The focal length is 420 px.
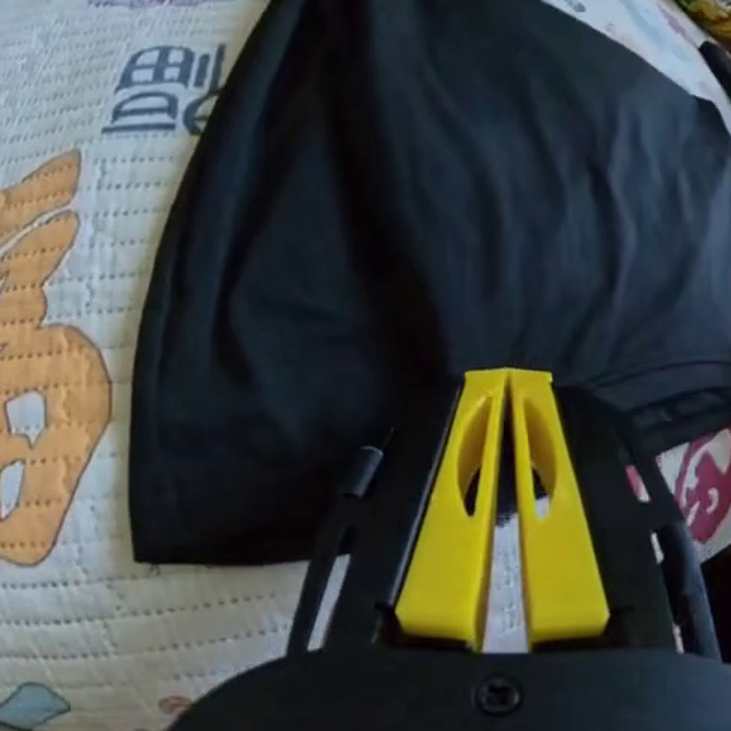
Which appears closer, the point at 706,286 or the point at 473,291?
the point at 473,291

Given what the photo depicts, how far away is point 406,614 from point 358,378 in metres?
0.10

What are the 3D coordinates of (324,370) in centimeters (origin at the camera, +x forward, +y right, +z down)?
(15.3, -1.5, 0.2)

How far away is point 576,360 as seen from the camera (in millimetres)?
179

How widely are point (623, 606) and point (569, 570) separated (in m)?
0.01

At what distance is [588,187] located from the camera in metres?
0.21

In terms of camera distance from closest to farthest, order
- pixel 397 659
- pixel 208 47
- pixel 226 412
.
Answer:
pixel 397 659 < pixel 226 412 < pixel 208 47

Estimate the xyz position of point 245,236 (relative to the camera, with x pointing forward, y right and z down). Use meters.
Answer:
(0.158, -0.047, -0.047)

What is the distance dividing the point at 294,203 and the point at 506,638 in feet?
0.63

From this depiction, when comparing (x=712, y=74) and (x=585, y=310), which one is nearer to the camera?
(x=585, y=310)

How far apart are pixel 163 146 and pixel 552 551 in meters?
0.20

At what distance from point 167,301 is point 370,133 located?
11.0 cm

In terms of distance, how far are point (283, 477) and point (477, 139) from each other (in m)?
0.18

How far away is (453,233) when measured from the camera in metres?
0.17

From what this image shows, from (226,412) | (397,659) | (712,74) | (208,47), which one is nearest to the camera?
(397,659)

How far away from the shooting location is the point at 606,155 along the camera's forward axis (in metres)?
0.22

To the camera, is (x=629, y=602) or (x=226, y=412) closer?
(x=629, y=602)

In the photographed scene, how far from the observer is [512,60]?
21.1cm

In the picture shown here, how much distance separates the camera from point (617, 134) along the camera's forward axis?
0.729ft

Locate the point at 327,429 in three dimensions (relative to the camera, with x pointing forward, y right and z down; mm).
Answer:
(148, -14, 22)

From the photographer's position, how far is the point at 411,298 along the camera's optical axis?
0.17 m

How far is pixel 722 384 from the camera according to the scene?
20.2 centimetres

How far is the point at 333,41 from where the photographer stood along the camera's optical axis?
7.30 inches
